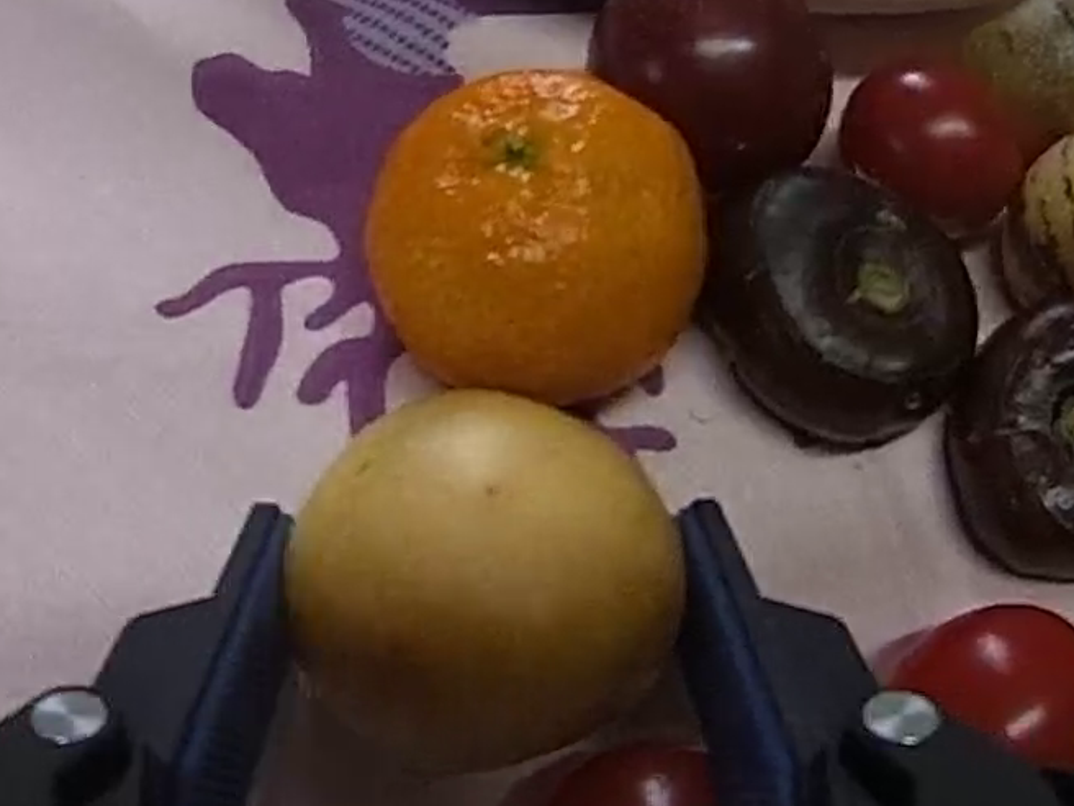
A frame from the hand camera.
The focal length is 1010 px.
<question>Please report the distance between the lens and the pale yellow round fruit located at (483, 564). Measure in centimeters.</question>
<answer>The depth is 9.8 centimeters.</answer>
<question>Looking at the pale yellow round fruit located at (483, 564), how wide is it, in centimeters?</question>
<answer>roughly 4.4 centimeters</answer>
